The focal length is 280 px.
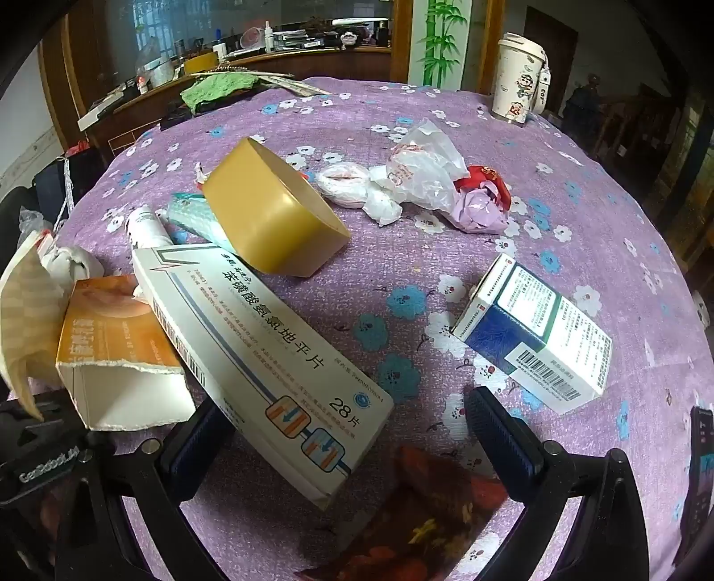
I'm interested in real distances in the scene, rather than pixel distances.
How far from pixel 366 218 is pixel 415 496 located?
161 mm

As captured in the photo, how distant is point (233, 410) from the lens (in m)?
0.077

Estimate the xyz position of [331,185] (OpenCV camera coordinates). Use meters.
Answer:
(-0.013, -0.081, 0.166)

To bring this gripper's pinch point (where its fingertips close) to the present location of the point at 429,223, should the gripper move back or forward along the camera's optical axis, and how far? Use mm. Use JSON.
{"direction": "forward", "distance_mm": 49}

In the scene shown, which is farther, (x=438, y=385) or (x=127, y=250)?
(x=127, y=250)

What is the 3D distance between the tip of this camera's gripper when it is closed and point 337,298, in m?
0.045

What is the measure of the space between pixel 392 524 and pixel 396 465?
31 mm

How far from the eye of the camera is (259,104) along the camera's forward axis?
350mm

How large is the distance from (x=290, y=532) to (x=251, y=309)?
94 millimetres

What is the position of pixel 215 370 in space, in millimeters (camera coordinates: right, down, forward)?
(-44, 20, 79)

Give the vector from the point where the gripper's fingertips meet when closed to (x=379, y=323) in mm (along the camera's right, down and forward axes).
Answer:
(12, -29, 4)

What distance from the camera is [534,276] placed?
107 mm

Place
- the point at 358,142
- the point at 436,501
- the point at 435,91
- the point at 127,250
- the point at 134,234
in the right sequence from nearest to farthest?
the point at 436,501 < the point at 134,234 < the point at 127,250 < the point at 358,142 < the point at 435,91

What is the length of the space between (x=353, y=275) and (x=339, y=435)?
0.089m

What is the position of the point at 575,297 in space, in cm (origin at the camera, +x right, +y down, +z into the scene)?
(15.3, -0.8, 14.2)

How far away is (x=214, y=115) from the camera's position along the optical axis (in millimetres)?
329

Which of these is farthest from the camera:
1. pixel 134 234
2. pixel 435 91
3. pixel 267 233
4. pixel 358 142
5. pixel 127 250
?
pixel 435 91

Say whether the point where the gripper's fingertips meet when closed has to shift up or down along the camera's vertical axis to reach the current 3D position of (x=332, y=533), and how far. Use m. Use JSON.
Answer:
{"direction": "down", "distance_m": 0.053}

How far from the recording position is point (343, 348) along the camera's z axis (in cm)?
12.7

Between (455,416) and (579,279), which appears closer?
(455,416)

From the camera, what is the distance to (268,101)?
1.174 feet

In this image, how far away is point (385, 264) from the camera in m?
0.154

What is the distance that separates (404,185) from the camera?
0.469ft

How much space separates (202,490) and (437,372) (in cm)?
12.1

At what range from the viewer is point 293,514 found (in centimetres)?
8.5

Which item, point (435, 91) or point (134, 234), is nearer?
point (134, 234)
